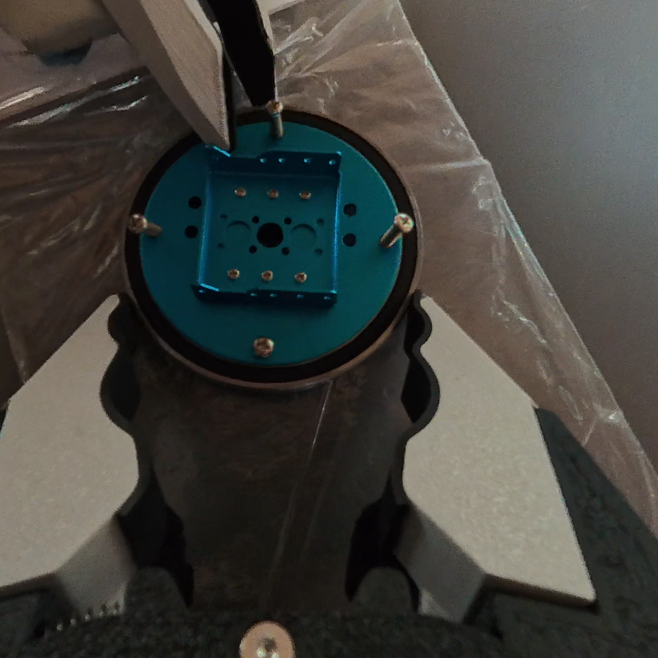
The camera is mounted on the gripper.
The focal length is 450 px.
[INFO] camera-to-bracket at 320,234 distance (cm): 14.0
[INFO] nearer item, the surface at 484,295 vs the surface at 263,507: surface at 263,507
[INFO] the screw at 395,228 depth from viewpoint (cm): 13.8
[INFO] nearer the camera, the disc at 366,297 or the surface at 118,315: surface at 118,315
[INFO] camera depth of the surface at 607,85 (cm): 18.5
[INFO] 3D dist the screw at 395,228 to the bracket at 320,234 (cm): 2.3
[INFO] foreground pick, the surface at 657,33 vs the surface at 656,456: surface at 656,456
